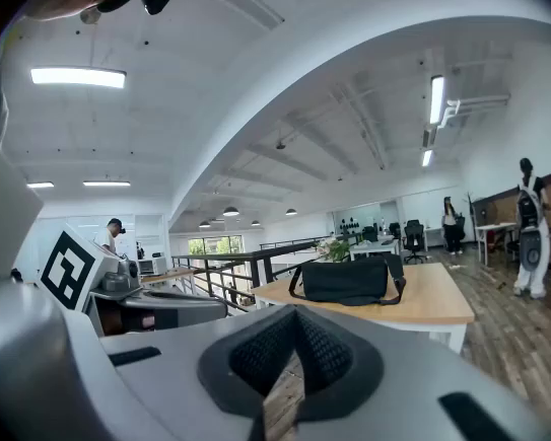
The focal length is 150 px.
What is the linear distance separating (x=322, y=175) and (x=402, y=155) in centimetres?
310.8

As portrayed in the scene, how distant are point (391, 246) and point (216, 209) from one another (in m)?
6.41

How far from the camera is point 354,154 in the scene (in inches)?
174.78

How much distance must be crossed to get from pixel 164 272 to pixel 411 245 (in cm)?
523.0

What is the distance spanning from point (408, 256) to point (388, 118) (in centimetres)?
359.6

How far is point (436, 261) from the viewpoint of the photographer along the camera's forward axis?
238.7 centimetres

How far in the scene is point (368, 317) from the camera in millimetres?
442

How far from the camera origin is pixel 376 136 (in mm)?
3109

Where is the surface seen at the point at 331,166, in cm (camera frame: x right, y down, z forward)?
(208.9, -209.5, 547.3)

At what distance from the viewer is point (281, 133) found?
351.0cm

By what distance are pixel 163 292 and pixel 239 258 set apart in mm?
1315

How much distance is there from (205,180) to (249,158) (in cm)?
265.0

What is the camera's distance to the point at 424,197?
12.748ft

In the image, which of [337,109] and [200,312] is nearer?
[200,312]

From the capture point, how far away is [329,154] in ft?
14.05

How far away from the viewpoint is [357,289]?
1.876 feet

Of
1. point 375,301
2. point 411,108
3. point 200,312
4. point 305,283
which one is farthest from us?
point 411,108

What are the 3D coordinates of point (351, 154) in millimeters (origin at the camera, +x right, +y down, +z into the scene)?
(2439, -2223, 4473)

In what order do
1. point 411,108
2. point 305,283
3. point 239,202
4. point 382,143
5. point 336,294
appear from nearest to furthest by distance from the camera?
point 336,294 < point 305,283 < point 411,108 < point 382,143 < point 239,202

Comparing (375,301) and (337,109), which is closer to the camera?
(375,301)

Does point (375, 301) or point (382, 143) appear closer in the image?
point (375, 301)

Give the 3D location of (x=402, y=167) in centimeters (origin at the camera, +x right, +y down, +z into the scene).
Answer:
(468.3, -210.9, 449.1)

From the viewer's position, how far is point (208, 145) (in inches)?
79.75
